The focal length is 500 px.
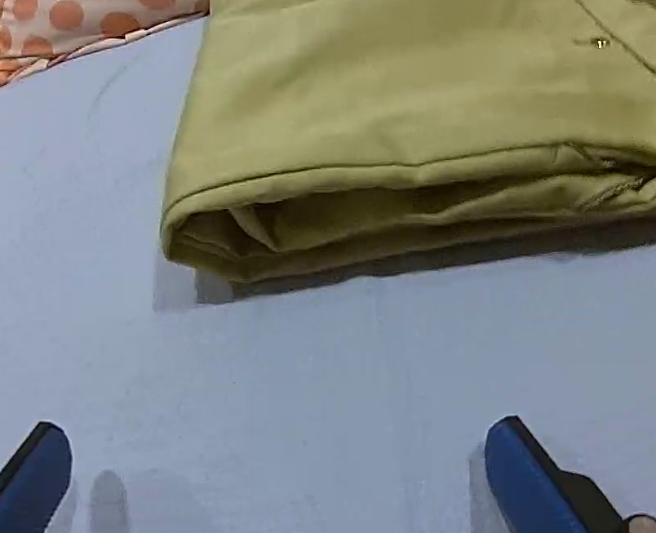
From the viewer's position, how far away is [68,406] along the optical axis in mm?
132

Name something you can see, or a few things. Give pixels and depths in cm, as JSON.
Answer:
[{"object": "light blue bed sheet", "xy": [37, 278], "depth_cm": 16.8}]

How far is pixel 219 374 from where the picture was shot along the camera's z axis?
0.452 ft

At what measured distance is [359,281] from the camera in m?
0.158

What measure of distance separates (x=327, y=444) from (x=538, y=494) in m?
0.056

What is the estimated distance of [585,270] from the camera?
0.155 meters

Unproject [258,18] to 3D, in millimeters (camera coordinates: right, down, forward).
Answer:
(-31, -120, 219)

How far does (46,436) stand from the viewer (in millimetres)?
93

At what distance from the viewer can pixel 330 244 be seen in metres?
0.159

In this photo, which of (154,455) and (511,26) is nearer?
(154,455)

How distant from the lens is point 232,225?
149mm

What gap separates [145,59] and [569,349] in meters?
0.294

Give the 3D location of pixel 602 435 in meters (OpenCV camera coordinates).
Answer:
(0.076, 0.044, 0.116)

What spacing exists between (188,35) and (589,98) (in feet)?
0.851

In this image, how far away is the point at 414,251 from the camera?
0.164 meters

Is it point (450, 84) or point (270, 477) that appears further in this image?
point (450, 84)

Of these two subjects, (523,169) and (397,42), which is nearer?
(523,169)

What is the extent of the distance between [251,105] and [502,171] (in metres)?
0.088
